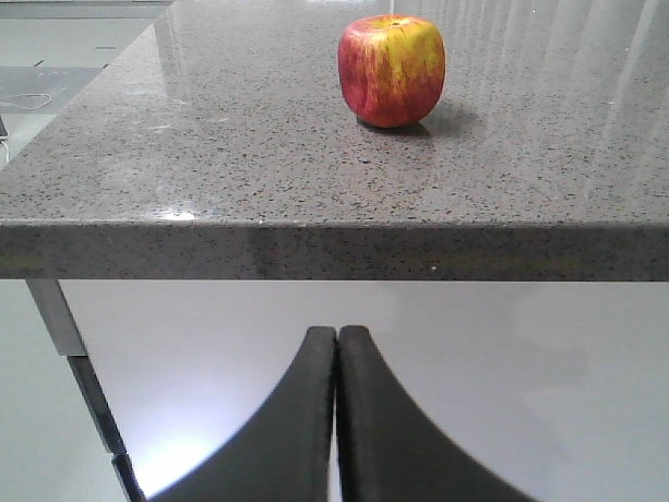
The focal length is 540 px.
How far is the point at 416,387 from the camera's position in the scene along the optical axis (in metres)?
0.37

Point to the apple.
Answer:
[391,69]

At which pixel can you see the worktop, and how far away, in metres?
(210, 150), 0.346 metres

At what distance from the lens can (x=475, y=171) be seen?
323 mm

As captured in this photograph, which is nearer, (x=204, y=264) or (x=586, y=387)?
(x=204, y=264)

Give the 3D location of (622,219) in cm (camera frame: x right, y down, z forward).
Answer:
(15.0, -1.6, 28.2)

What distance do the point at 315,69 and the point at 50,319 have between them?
290 mm

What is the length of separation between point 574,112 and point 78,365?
391 millimetres

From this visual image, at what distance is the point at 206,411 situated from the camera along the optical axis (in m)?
0.39

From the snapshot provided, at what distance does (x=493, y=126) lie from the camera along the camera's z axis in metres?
0.38

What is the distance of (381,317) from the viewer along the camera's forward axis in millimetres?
321

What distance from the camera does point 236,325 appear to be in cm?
33.1

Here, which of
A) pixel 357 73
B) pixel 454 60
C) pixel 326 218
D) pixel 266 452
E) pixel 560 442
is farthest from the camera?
pixel 454 60

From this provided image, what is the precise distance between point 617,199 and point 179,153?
0.856 feet

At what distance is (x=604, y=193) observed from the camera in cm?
30.4

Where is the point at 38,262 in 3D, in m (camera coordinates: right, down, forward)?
(-0.160, 0.006, 0.296)

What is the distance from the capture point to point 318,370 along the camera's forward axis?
0.10 m

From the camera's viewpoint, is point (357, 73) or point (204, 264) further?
point (357, 73)
